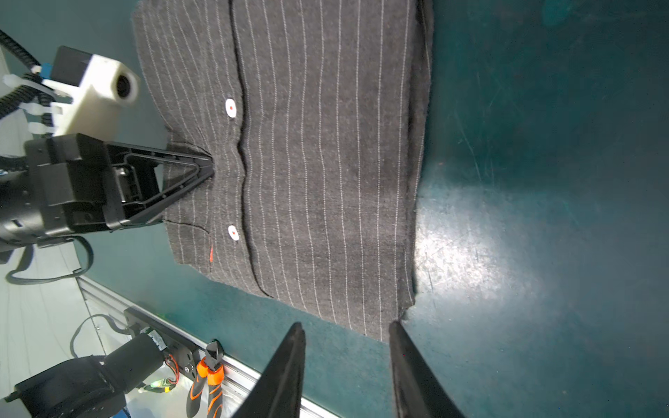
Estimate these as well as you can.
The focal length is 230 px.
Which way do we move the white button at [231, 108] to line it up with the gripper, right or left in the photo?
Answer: right
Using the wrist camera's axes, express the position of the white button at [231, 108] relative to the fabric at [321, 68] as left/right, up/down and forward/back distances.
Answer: 6.9 centimeters left, 1.1 centimeters down, 3.0 centimeters forward
